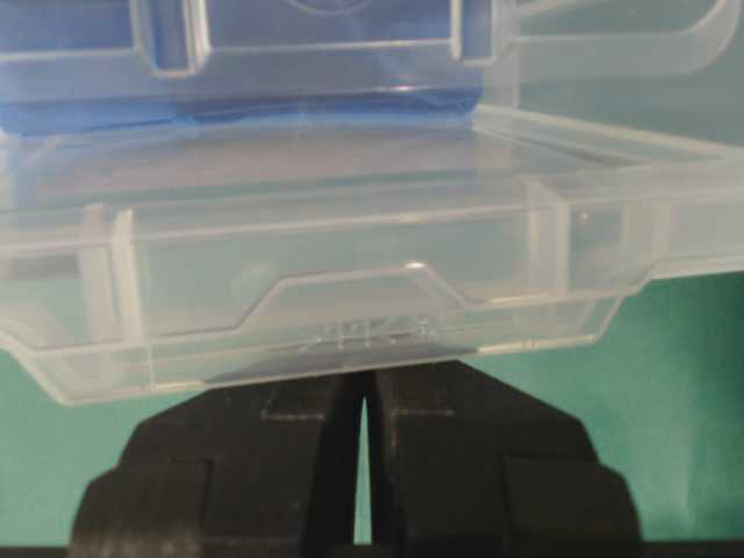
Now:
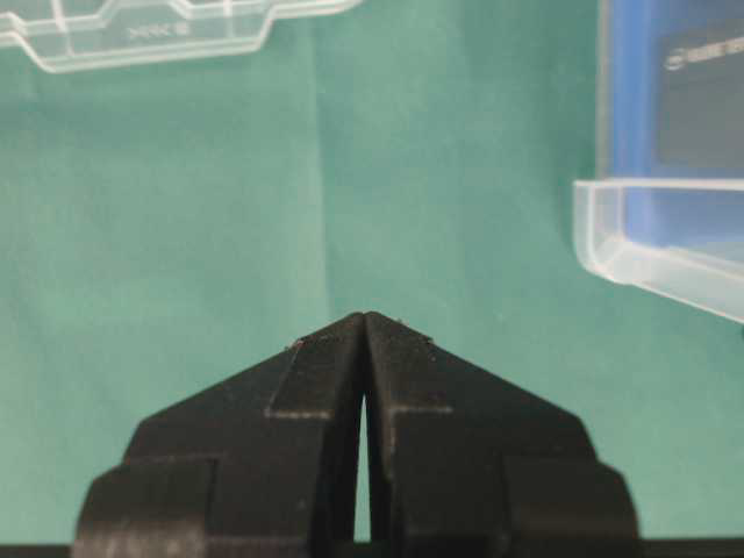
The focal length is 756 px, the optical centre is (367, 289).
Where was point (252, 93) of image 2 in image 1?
out of view
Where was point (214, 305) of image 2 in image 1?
out of view
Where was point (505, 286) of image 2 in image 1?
out of view
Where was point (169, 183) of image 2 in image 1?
out of view
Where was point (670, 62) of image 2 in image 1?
out of view
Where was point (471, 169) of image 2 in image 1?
out of view
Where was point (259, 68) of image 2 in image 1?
out of view
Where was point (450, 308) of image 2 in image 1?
out of view
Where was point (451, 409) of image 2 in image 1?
on the gripper
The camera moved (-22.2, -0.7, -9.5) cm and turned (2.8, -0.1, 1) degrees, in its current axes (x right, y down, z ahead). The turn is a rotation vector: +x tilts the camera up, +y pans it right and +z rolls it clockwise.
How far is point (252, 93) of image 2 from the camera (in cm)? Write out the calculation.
In image 1: out of view, so can't triangulate
Depth by eye ≈ 31.0 cm
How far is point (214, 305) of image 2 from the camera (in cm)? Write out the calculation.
In image 1: out of view, so can't triangulate
Depth by eye ≈ 32.3 cm
